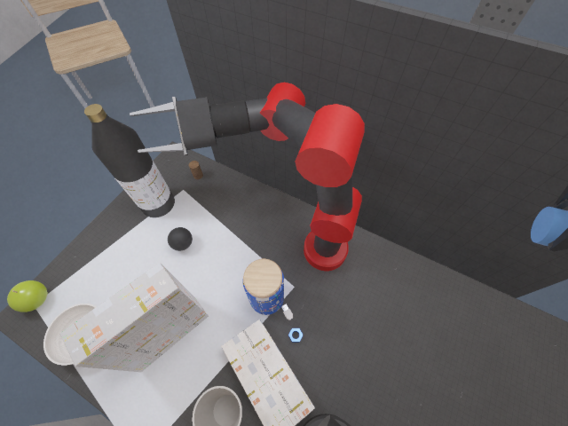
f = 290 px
how far is it the ball located at (179,239) to the cup located at (217,408)
Give it in centimeters. Answer in a sentence.
In the real scene, the ball located at (179,239) and the cup located at (217,408) are separated by 35.1 centimeters, point to point.
Give me the depth of the surface at (545,268). Give it in centimeters. Answer in a sentence.
The depth of the surface at (545,268) is 76.0 centimeters.
The ball located at (179,239) is it farther from camera than the cap located at (548,225)?
Yes.
In three-dimensional space, how far apart are the cap located at (548,225) and the bottle located at (129,162) in centimeters? Answer in a sentence.
The actual distance between the cap located at (548,225) and the bottle located at (129,162) is close to 66.6 centimeters.
